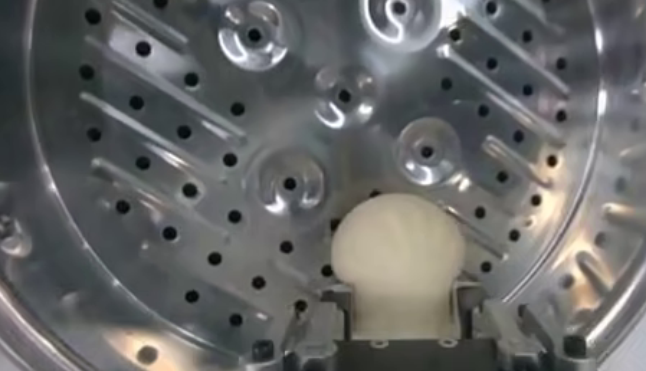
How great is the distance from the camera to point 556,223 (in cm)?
25.3

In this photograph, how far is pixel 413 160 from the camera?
0.249 m

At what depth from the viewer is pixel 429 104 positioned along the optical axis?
0.258 metres

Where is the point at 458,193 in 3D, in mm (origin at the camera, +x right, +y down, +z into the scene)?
(76, 4, 258)

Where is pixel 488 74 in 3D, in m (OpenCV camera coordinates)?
(0.092, -0.062, 0.255)

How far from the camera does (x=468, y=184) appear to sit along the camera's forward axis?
258 mm

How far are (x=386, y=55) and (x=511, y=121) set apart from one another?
78 millimetres

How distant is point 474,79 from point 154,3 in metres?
0.174

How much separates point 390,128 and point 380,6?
2.43 inches

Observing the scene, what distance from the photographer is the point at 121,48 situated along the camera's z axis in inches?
10.10

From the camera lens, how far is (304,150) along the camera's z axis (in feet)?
0.843

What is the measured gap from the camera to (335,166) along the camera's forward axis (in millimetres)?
247

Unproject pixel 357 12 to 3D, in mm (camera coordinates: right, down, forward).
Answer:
(17, -85, 232)

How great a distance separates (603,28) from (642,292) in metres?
0.132

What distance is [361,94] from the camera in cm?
24.0

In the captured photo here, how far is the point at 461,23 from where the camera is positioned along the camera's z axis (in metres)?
0.235

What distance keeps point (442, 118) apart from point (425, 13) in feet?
0.187
